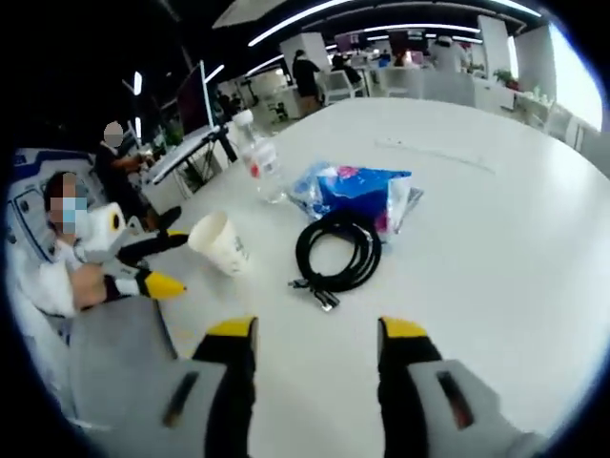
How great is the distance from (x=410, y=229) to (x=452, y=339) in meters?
0.151

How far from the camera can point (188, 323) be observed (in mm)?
233

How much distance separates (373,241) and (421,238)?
0.225ft

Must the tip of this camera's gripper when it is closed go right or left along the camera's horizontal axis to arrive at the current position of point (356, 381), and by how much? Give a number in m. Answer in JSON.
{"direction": "right", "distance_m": 0.028}

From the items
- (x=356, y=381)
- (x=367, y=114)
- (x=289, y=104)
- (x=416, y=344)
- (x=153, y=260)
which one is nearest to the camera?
(x=416, y=344)

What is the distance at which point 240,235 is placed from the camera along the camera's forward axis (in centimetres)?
33.9

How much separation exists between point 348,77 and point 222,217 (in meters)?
2.908

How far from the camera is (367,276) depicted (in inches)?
8.16

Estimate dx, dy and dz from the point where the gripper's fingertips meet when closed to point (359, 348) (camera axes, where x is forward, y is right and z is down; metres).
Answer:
(0.038, 0.033, 0.058)

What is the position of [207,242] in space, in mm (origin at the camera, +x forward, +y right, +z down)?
(259, -154, 16)

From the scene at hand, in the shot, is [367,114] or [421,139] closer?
[421,139]

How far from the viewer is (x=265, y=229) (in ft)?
1.080

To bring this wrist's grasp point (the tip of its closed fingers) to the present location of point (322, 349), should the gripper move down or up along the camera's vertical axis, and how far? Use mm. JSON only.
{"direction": "down", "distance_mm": 63}

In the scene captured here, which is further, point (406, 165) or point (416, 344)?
point (406, 165)

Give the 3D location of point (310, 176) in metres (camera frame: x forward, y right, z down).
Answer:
(0.360, -0.007, -0.101)

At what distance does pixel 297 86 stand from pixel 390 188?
3.789 m

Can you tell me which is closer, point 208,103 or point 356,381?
point 356,381

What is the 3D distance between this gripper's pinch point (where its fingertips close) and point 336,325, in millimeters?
76

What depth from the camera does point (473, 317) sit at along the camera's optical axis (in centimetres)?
14.2

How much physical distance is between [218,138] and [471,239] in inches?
32.80

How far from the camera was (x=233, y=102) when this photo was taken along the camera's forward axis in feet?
14.980

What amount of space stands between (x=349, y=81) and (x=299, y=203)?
275.9 centimetres

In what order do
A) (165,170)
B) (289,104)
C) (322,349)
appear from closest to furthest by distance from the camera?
(322,349) < (165,170) < (289,104)

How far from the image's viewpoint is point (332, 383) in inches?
5.82

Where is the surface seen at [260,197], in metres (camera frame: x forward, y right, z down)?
(0.406, -0.113, -0.070)

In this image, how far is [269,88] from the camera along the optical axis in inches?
177.14

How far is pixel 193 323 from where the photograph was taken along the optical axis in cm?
23.2
